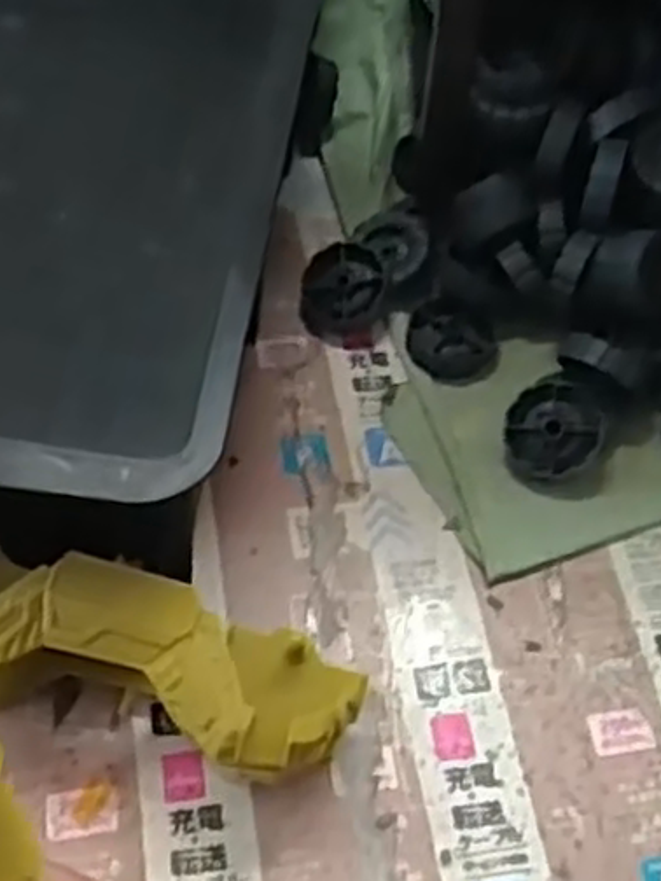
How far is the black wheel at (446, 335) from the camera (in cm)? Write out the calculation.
Edges: (405, 342), (498, 342)
Physical span ≈ 4.1 cm
Span in the image = 498 - 405 = 93 px
Focal length ≈ 1180 px
Depth = focal length * physical span / span in the image = 1180 * 4.1 / 93 = 52.0 cm
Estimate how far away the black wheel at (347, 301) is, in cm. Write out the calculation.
Edges: (345, 242), (345, 348)
Physical span ≈ 4.7 cm
Span in the image = 348 - 242 = 106 px
Depth = focal length * physical span / span in the image = 1180 * 4.7 / 106 = 52.3 cm
